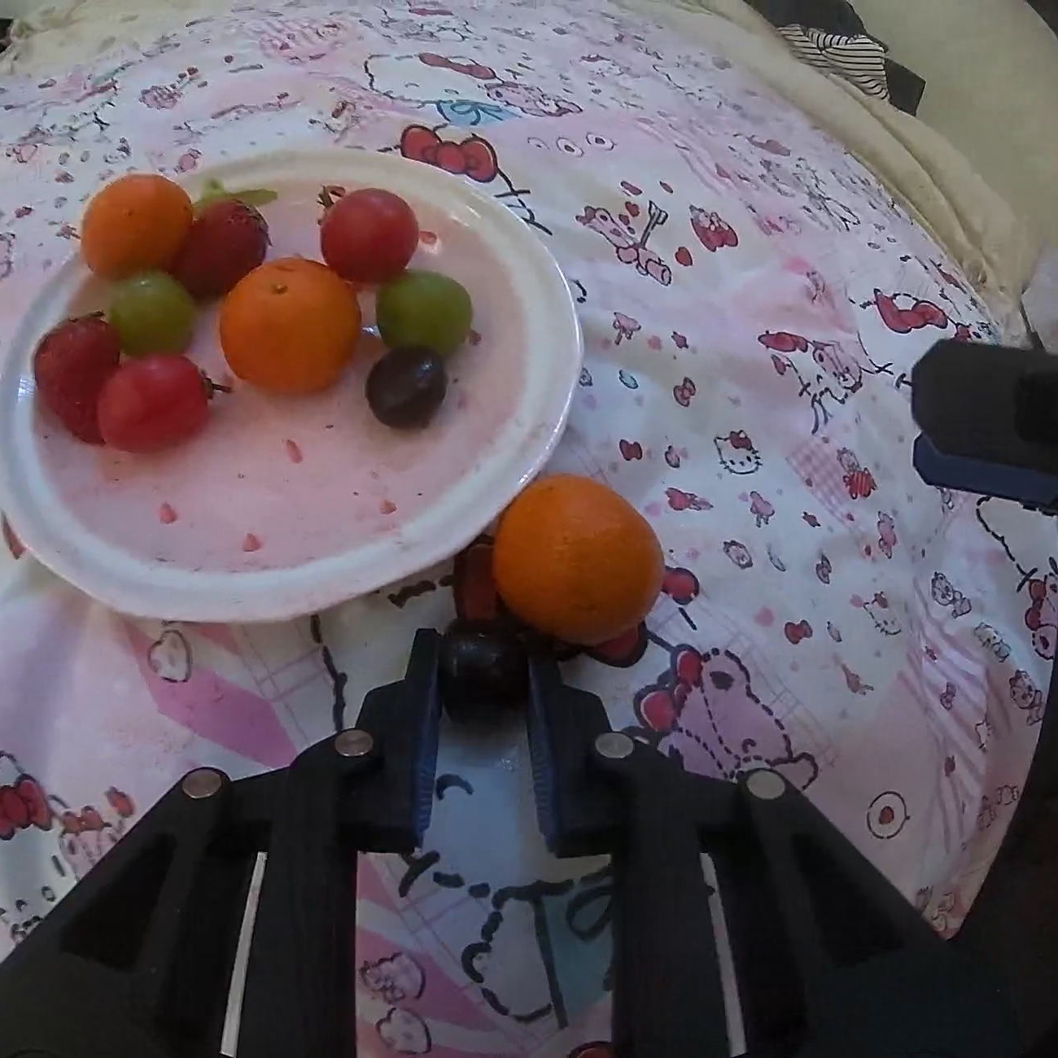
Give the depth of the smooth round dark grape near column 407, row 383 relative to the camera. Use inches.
5.5 in
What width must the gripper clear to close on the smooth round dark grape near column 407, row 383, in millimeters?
24 mm
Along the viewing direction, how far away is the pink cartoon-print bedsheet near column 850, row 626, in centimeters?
12.9 cm
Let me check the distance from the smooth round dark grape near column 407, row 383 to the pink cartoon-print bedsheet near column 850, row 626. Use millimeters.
160 mm
